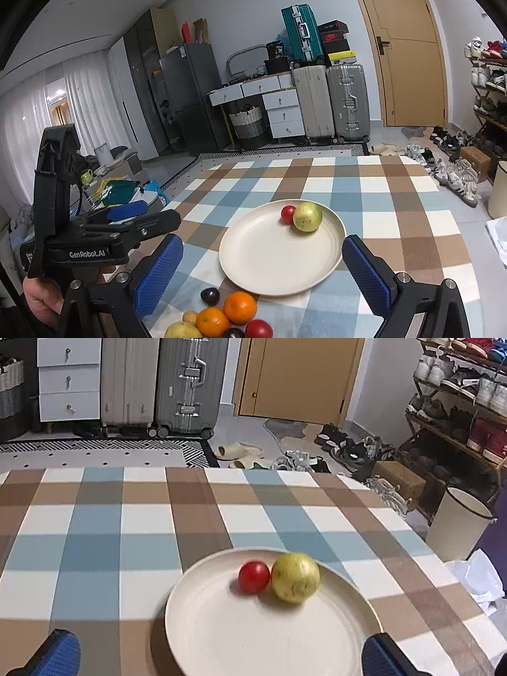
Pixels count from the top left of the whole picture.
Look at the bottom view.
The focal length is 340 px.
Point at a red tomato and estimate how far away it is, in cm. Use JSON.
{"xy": [254, 576], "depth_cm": 32.0}
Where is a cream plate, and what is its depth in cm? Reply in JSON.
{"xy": [274, 657], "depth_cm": 27.4}
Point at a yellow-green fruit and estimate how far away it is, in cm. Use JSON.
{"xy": [295, 577], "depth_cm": 30.1}
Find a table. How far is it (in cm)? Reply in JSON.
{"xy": [20, 575], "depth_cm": 30.5}
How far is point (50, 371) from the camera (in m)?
1.446
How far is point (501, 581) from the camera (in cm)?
105.8
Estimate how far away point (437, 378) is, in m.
1.249
